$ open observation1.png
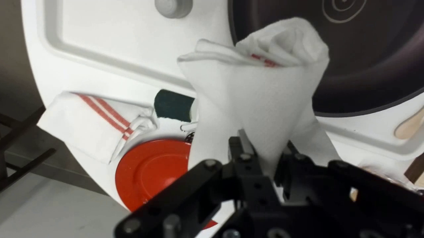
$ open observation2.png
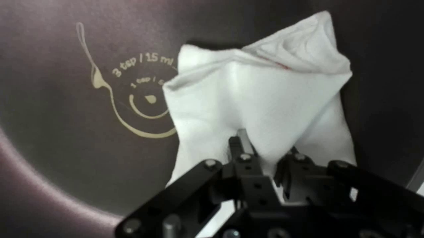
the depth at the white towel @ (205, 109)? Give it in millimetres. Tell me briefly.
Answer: It's 159 mm away.
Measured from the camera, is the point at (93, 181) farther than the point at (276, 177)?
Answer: yep
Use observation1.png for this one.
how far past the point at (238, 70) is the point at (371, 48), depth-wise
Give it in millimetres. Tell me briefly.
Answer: Depth difference is 209 mm.
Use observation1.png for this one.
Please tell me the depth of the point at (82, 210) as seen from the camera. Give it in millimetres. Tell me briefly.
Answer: The point at (82, 210) sits about 1416 mm away.
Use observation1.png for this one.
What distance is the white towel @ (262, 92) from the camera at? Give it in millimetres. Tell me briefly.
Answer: Maybe 139 mm.
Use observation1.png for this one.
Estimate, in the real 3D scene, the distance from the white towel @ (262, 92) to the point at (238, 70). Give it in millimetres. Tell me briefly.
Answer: I get 20 mm.
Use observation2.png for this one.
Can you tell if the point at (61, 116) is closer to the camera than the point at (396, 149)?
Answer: nope
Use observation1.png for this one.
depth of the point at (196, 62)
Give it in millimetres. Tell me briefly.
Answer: Roughly 162 mm from the viewpoint.
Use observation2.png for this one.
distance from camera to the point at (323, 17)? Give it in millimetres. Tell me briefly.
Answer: That's 144 mm.
